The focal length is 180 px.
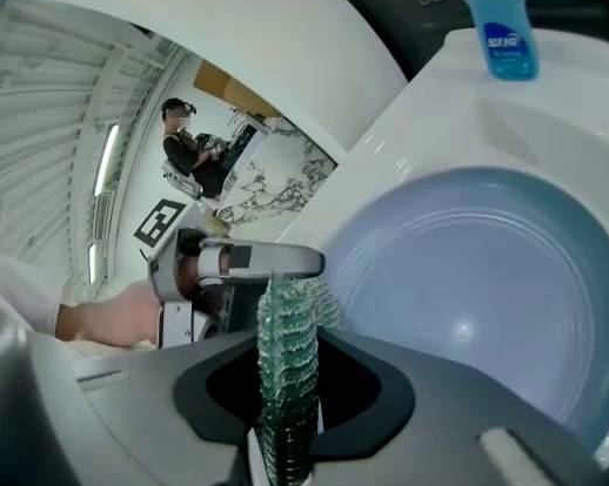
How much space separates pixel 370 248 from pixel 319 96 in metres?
0.322

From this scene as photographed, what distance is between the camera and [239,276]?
134 mm

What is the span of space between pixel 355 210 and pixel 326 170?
1.942 feet

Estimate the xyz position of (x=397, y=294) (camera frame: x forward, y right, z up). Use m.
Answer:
(0.119, 0.068, -0.037)

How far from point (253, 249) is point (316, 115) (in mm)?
314

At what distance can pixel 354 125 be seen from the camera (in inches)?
13.16

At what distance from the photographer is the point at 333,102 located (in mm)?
297

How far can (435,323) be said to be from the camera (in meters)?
0.093

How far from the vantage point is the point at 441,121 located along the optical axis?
0.402 ft

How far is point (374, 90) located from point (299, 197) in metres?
0.495

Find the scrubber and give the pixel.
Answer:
[282,335]

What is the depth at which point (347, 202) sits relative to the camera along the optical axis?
0.173 m

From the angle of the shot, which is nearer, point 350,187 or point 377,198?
point 377,198

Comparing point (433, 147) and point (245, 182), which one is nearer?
point (433, 147)

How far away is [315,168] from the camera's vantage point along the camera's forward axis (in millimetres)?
676

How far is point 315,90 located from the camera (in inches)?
10.96

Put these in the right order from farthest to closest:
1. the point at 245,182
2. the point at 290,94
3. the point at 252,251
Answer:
the point at 245,182
the point at 290,94
the point at 252,251

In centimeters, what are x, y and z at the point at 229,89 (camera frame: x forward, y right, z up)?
(100.0, -54.4, 112.9)
